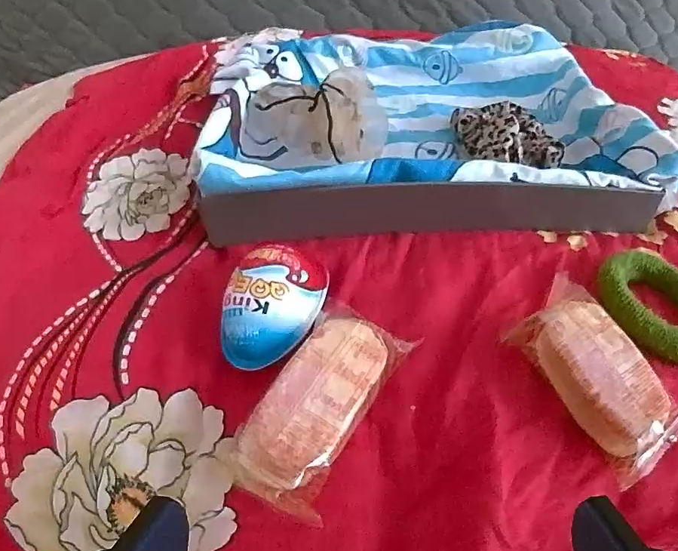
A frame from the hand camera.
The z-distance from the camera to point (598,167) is 0.30 m.
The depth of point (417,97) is 0.41 m.
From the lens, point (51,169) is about 0.34 m away.
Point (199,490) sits 0.19 m from the camera.
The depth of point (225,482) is 0.19 m.
